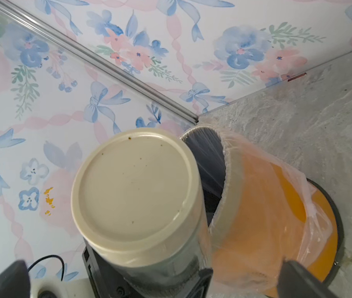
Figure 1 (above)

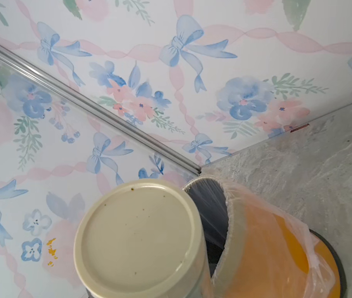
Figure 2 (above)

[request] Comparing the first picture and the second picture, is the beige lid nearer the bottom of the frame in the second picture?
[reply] yes
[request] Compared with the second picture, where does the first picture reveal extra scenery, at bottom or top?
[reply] bottom
